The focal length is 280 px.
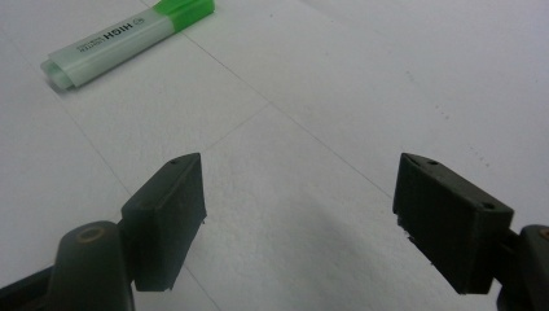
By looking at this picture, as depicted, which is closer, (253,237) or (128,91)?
(253,237)

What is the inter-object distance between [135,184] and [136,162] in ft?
0.043

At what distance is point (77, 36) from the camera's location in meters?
0.199

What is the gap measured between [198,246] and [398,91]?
152 mm

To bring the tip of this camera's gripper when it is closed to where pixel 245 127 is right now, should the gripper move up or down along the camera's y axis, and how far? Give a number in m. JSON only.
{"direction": "up", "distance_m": 0.022}

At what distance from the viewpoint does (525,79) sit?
19.5cm

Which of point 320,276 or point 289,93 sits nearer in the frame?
point 320,276

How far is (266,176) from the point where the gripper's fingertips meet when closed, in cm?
3.8

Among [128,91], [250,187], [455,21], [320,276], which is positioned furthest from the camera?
[455,21]

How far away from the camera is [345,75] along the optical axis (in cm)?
18.8

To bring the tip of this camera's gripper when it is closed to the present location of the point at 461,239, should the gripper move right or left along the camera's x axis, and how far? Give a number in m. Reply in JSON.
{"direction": "right", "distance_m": 0.038}

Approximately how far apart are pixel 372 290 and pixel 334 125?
0.293 ft

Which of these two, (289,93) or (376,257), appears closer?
(376,257)

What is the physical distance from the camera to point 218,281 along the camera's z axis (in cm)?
12.1

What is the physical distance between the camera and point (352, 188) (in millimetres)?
146

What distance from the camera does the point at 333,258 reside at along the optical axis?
0.418 ft

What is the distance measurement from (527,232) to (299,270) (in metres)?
0.084

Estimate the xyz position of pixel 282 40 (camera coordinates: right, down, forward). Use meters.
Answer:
(0.006, -0.083, 0.205)

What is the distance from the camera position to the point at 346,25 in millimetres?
217

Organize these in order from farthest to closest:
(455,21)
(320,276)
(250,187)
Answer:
(455,21)
(250,187)
(320,276)

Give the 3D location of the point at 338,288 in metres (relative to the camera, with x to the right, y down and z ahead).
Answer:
(0.028, 0.058, 0.121)

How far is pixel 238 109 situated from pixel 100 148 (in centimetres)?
7.9

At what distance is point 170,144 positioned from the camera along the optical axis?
6.10 inches

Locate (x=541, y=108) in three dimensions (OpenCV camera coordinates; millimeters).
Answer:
(173, -30, 181)

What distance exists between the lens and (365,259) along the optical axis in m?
0.128

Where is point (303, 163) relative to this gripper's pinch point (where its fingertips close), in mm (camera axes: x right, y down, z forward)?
(7, -2, 40)
